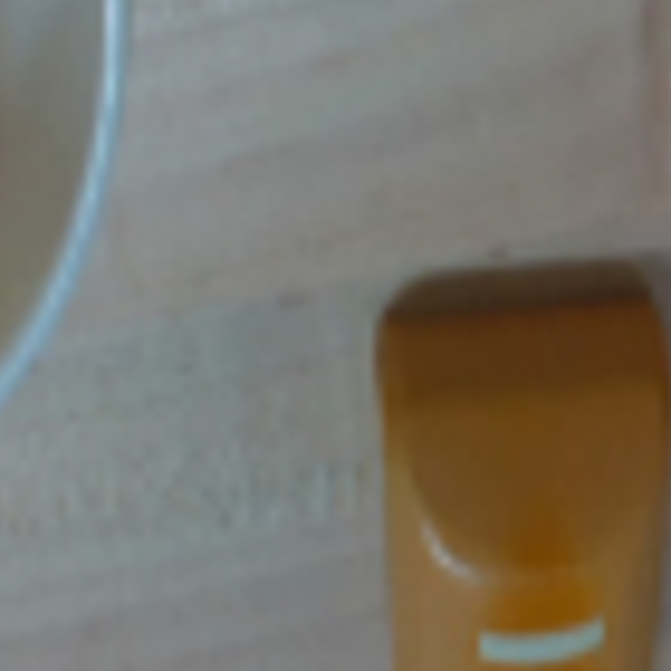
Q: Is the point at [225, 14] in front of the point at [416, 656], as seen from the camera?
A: yes
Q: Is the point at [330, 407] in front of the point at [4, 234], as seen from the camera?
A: no
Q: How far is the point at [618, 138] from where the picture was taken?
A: 17.2 cm
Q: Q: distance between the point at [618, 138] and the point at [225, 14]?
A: 5.8 cm
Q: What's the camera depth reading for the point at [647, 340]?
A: 17.7 cm
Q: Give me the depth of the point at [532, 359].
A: 17.7 cm
